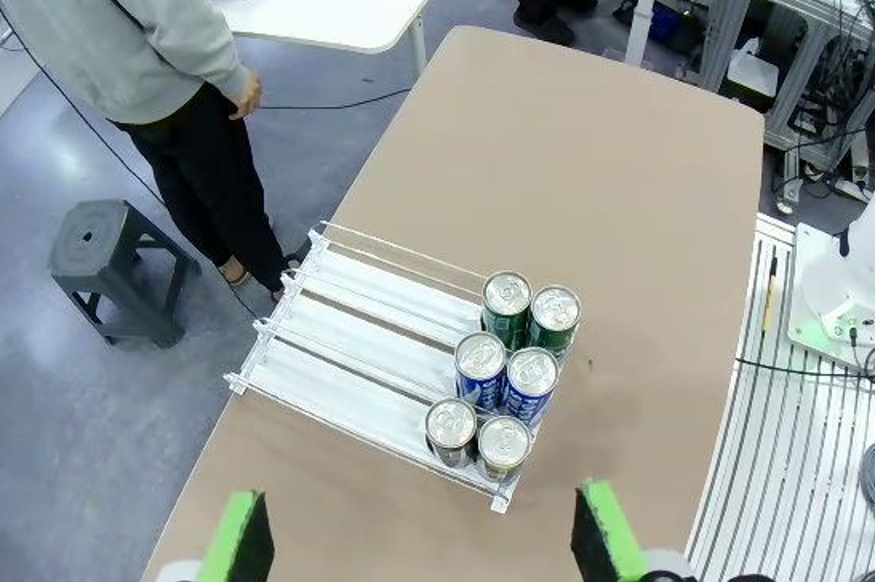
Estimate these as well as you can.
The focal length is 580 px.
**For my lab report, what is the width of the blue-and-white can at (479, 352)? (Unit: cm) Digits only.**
4.7

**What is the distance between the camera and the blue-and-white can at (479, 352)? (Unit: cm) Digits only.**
57.1

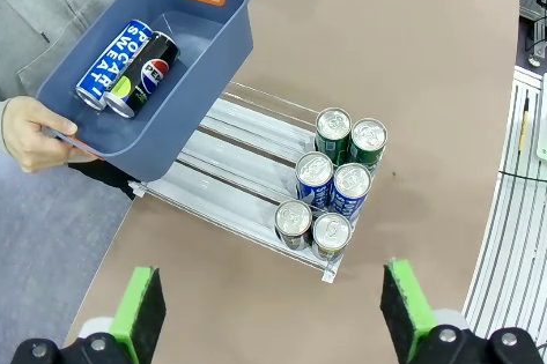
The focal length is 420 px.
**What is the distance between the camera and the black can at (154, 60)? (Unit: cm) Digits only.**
52.3

